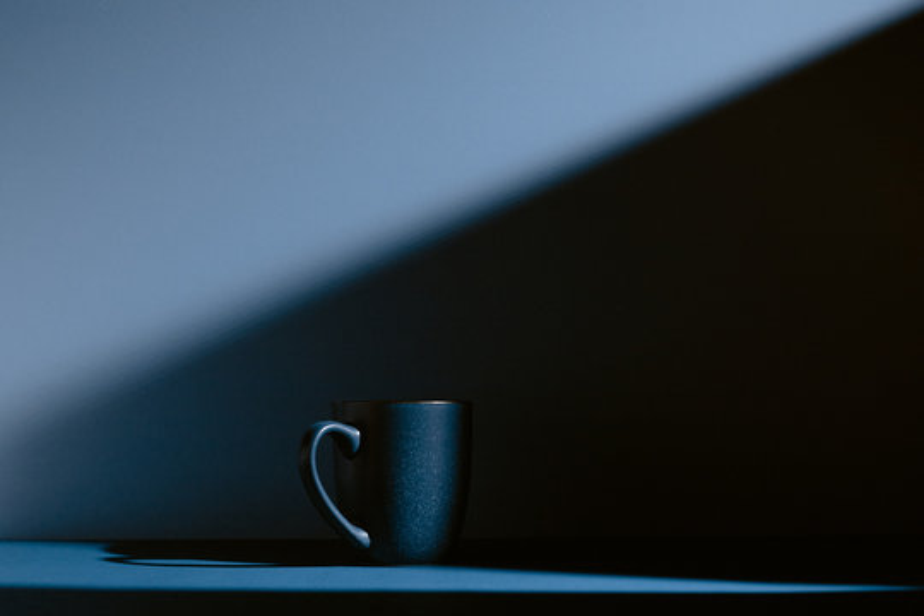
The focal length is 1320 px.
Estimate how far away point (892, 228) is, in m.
1.031
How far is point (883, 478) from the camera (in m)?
1.005
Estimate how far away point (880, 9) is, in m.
1.043
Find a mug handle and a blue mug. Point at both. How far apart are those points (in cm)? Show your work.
Mug handle: pixel (315, 483), depth ≈ 84.6 cm
Blue mug: pixel (394, 476), depth ≈ 85.8 cm
Difference across the image ≈ 5.0 cm
Depth difference = 85.8 - 84.6 = 1.2 cm
Distance = √(difference across the image² + depth difference²) = √(5.0² + 1.2²) = 5.1 cm
